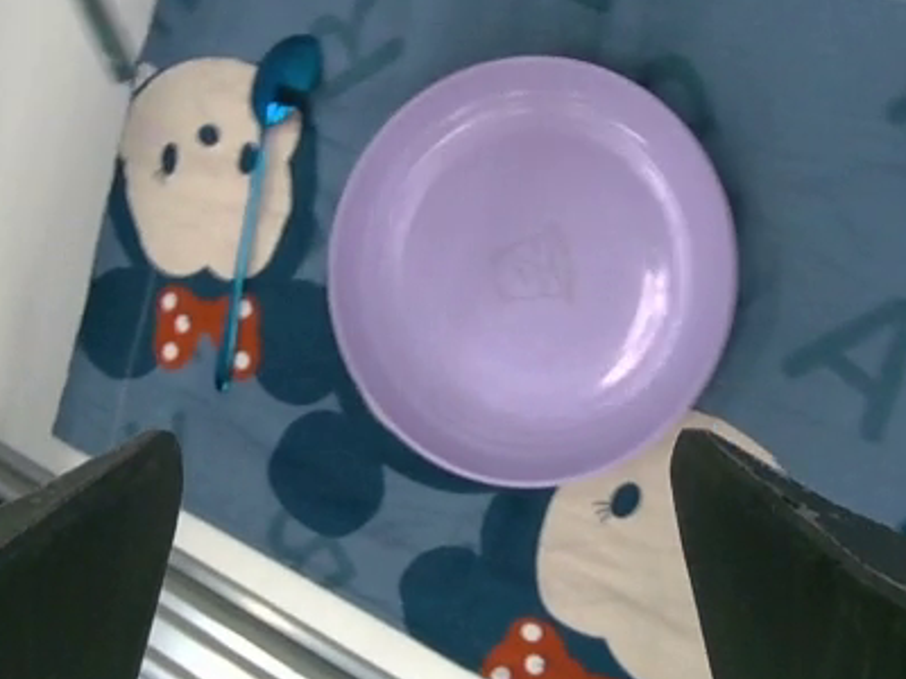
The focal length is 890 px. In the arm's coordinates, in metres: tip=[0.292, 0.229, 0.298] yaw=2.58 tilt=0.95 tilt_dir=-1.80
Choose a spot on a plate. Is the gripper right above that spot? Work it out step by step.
Plate: at (533, 252)
Going straight down, the gripper lands at: (682, 371)
Error right in the image: about -0.074 m
Error up in the image: about 0.055 m
Image right, in the arm's axes = (cos(yaw), sin(yaw)) = (cos(2.58), sin(2.58)) = (-0.846, 0.533)
Image up, in the arm's axes = (-sin(yaw), cos(yaw)) = (-0.533, -0.846)
Move = error right * image right + error up * image up = -0.074 * (-0.846, 0.533) + 0.055 * (-0.533, -0.846) = (0.033, -0.086) m
New position = tip + move = (0.292, 0.229) + (0.033, -0.086) = (0.325, 0.143) m
Distance to move = sqrt(0.033^2 + (-0.086)^2) = 0.092 m
Lined up (within 0.02 m)? 0.092 >= 0.02, so no
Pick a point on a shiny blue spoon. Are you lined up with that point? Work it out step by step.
Shiny blue spoon: at (293, 66)
Going straight down, the gripper lands at: (682, 371)
Error right in the image: about -0.213 m
Error up in the image: about 0.162 m
Image right, in the arm's axes = (cos(yaw), sin(yaw)) = (cos(2.58), sin(2.58)) = (-0.846, 0.533)
Image up, in the arm's axes = (-sin(yaw), cos(yaw)) = (-0.533, -0.846)
Move = error right * image right + error up * image up = -0.213 * (-0.846, 0.533) + 0.162 * (-0.533, -0.846) = (0.094, -0.251) m
New position = tip + move = (0.292, 0.229) + (0.094, -0.251) = (0.386, -0.022) m
Distance to move = sqrt(0.094^2 + (-0.251)^2) = 0.268 m
Lined up (within 0.02 m)? 0.268 >= 0.02, so no
